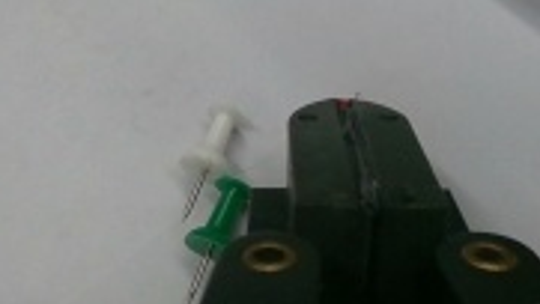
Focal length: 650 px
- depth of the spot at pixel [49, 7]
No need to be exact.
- approx. 14 cm
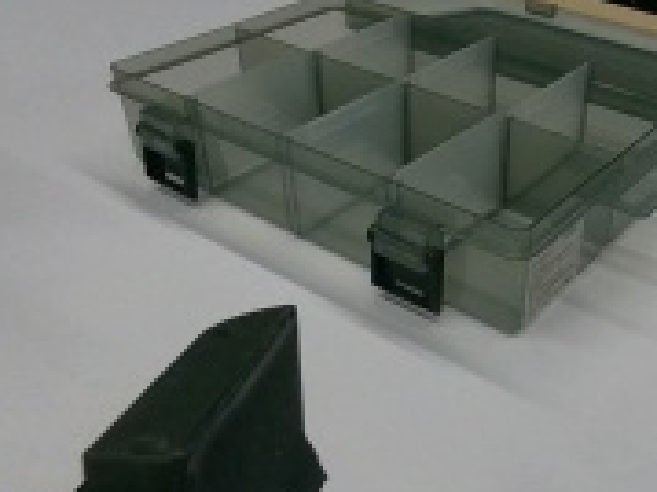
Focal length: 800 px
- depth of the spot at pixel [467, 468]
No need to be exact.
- approx. 21 cm
